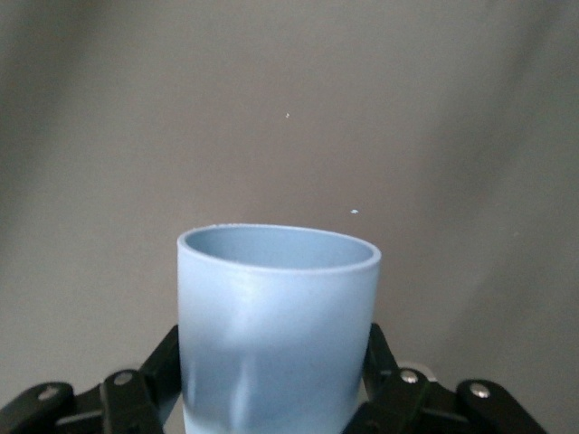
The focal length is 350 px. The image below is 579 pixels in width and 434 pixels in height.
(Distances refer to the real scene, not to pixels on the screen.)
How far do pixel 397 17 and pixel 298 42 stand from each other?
13.1 centimetres

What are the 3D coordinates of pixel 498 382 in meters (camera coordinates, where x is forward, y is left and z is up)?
(0.509, -0.302, -0.241)

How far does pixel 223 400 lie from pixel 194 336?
23mm

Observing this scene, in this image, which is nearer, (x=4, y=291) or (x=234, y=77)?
(x=234, y=77)

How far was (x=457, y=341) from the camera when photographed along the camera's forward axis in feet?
1.662

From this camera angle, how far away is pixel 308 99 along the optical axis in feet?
1.546

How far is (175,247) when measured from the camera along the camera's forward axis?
52.1 cm

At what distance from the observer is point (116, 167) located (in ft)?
1.668

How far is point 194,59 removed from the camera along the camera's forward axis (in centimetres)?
47.5

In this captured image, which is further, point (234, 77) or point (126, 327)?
point (126, 327)

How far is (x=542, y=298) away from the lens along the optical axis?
0.487 metres

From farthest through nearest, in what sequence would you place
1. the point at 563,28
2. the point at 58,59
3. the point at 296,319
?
1. the point at 58,59
2. the point at 563,28
3. the point at 296,319

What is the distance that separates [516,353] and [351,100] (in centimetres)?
43.1

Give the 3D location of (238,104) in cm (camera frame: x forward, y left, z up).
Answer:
(48.0, 7.4, 15.7)

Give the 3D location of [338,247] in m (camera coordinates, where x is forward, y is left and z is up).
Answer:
(0.177, -0.024, -0.015)

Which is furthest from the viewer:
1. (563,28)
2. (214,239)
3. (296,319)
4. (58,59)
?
(58,59)

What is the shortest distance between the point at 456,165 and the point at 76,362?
655mm

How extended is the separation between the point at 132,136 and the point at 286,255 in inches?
16.23

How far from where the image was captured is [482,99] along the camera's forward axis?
17.83 inches

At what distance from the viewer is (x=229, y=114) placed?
0.483m

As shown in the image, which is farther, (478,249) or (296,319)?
(478,249)

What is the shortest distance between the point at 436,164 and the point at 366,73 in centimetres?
15.2

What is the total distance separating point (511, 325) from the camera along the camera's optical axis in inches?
19.54
